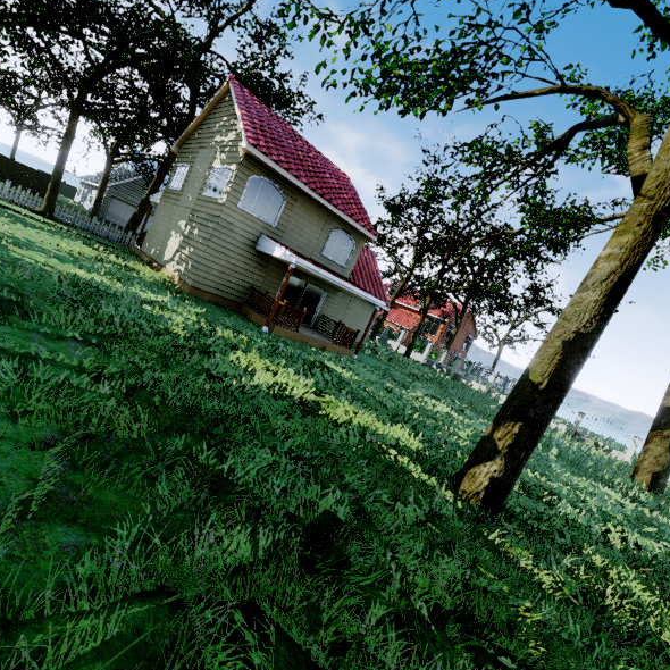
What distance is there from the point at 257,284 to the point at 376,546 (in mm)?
14211

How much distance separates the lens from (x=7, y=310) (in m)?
5.26

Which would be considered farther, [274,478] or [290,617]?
[274,478]

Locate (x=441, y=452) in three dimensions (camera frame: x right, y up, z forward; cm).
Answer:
(239, -265, 830)

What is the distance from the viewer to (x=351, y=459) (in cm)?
561

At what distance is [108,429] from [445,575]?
12.1 ft

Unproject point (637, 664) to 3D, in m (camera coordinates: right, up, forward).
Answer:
(2.99, -3.26, 3.68)

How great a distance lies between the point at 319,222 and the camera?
17.6 metres

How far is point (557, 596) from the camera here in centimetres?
406

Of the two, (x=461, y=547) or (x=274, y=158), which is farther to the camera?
(x=274, y=158)

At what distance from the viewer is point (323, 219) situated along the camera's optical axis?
17717 mm

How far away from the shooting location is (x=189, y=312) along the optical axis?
35.3 ft

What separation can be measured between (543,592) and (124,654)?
4.43 meters

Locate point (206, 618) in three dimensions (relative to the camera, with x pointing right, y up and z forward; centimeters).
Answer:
(-79, -173, 221)

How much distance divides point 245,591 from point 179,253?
16016 mm

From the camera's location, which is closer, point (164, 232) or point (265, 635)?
point (265, 635)

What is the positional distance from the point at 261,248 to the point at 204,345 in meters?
8.84

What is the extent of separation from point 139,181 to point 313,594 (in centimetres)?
4189

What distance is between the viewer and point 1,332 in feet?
15.4

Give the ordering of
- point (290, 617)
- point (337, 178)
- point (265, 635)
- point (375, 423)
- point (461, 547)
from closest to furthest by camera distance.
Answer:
point (265, 635)
point (290, 617)
point (461, 547)
point (375, 423)
point (337, 178)

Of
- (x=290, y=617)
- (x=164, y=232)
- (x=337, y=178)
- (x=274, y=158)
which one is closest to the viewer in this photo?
(x=290, y=617)

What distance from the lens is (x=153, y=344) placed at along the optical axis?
21.3 feet

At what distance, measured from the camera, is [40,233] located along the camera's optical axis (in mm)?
13312
